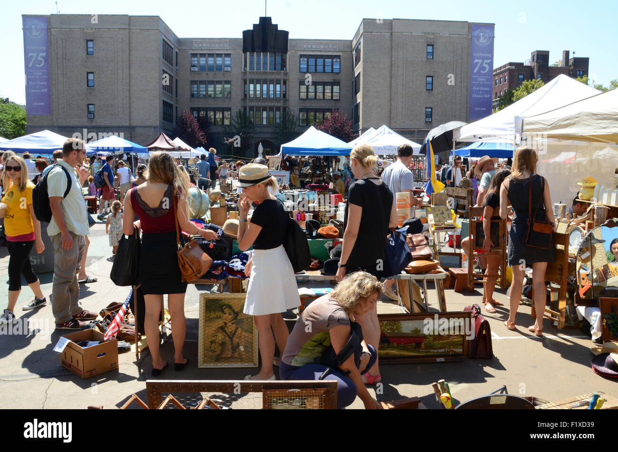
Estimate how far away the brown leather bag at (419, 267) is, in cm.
498.4
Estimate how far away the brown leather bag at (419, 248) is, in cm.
535.9
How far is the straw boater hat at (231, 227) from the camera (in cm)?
606.6
